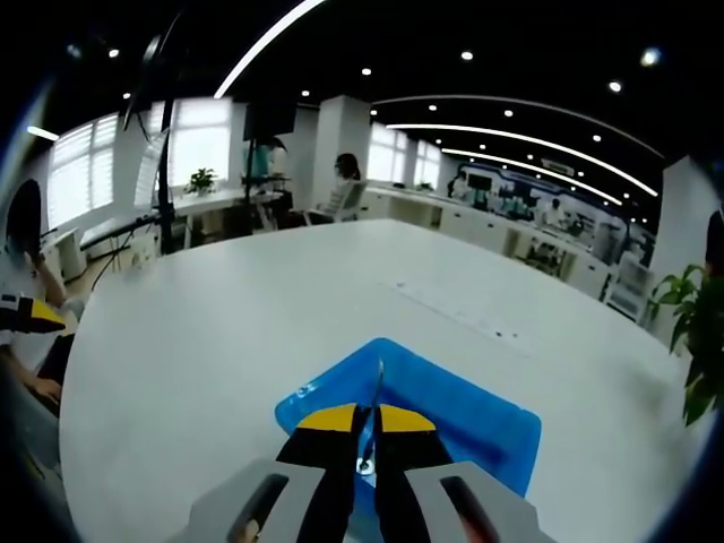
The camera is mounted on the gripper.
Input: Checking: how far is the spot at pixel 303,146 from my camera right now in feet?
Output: 13.6
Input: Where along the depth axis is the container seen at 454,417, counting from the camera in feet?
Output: 0.6
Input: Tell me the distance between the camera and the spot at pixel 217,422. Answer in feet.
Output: 0.5
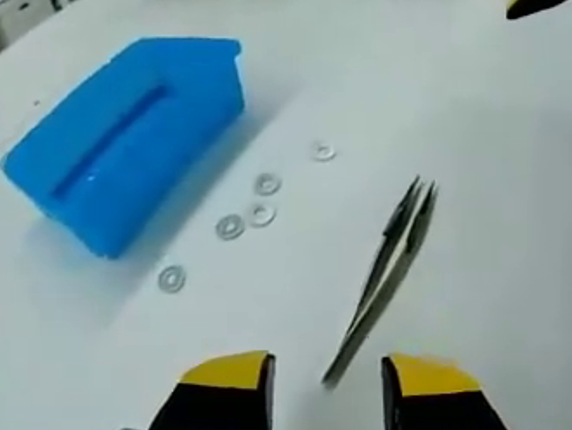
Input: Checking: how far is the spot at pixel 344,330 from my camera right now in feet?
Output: 0.5
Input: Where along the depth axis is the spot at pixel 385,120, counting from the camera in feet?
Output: 0.8
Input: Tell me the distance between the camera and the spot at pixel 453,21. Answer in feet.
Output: 1.0
